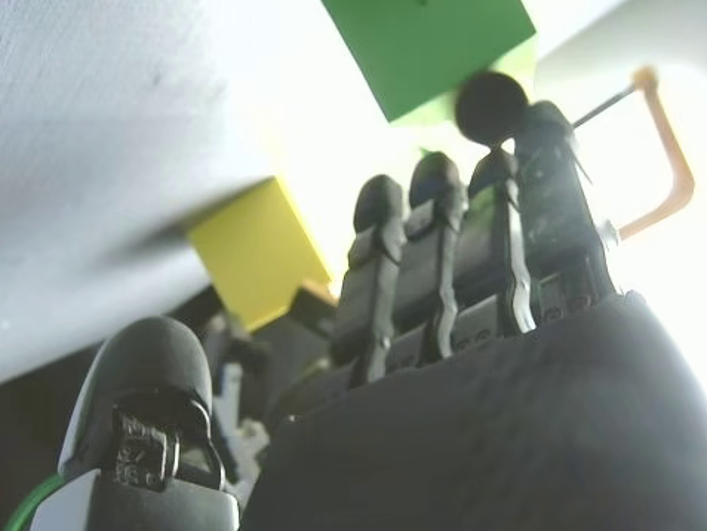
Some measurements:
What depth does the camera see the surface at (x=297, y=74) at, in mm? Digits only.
269

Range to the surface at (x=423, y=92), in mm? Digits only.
174

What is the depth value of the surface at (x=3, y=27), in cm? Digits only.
14.4

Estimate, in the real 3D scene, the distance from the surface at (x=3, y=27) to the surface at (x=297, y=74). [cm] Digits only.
14.6

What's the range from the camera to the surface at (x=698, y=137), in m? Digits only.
0.528

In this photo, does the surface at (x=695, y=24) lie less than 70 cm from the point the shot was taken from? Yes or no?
Yes.

